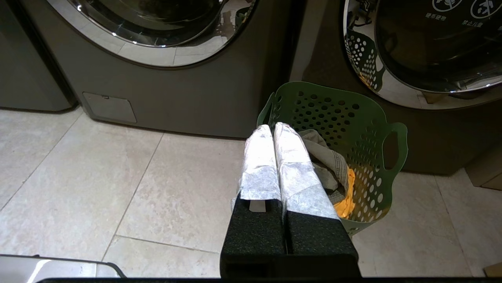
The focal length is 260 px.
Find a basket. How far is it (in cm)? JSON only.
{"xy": [307, 105], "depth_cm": 73.5}
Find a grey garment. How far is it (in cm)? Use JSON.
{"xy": [328, 160], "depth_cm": 66.2}
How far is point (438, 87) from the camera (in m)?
0.629
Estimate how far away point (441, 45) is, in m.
0.566
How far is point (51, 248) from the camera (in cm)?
66.1
